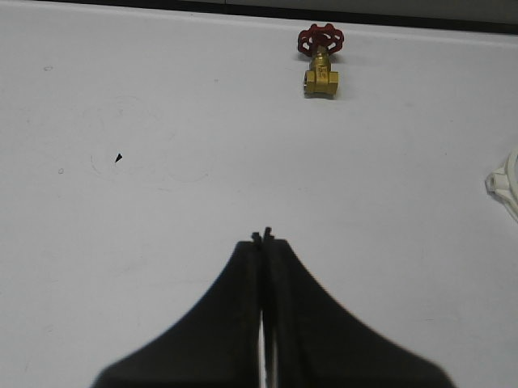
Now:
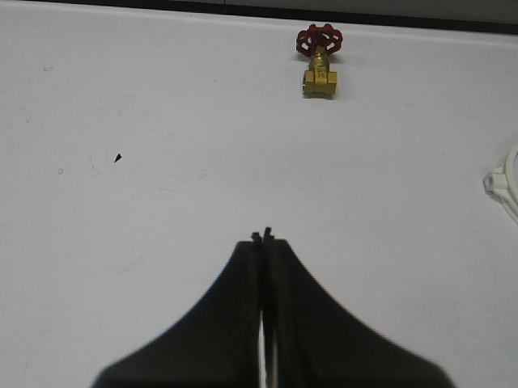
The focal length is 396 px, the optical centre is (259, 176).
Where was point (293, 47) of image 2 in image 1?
[294, 47]
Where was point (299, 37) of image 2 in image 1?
[301, 37]
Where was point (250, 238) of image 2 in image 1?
[250, 238]
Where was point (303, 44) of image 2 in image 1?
[304, 44]
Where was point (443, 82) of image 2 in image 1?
[444, 82]
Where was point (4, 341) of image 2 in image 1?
[4, 342]
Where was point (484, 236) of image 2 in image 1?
[486, 237]
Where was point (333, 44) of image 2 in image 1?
[334, 43]
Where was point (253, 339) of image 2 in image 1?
on the gripper
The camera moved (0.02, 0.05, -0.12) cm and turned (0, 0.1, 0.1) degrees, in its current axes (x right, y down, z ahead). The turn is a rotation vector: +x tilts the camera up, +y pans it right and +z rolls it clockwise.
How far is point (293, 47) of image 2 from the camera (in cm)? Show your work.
Same point in image 1: (294, 47)
Lens distortion: small
Without the rotation = (294, 47) rotated by (0, -0.1, -0.1) degrees = (293, 47)
Shift in x = 293 - 293 = 0 px, too small to triangulate
Estimated depth ~ 48.4 cm
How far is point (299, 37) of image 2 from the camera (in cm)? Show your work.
Same point in image 1: (301, 37)
Lens distortion: small
Without the rotation = (301, 37) rotated by (0, -0.1, -0.1) degrees = (300, 37)
Shift in x = 300 - 299 = 1 px, too small to triangulate
Estimated depth ~ 45.2 cm
